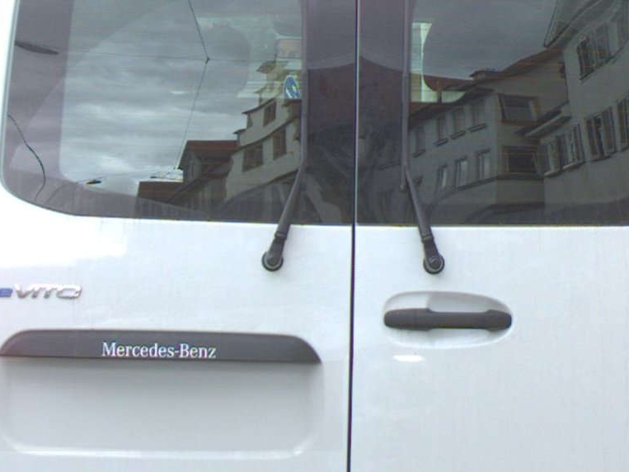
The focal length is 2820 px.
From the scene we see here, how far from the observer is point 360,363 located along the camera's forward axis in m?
5.48

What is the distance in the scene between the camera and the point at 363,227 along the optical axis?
5416 mm

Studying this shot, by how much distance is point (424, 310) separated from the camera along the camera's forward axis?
5.45m

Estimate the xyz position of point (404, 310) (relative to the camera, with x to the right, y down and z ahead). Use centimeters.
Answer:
(17, 14, 545)

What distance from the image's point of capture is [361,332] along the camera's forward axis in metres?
5.47

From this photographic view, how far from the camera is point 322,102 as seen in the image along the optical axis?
17.6 ft

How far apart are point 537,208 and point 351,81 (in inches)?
17.2

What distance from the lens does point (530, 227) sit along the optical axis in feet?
17.7

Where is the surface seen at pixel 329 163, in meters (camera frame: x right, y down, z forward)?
(0.03, -0.14, 5.50)

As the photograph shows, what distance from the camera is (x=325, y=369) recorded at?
5.43m

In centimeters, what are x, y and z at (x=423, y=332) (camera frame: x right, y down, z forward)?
(21, 19, 548)

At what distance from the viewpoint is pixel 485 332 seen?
5.48 m

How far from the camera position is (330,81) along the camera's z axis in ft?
18.1
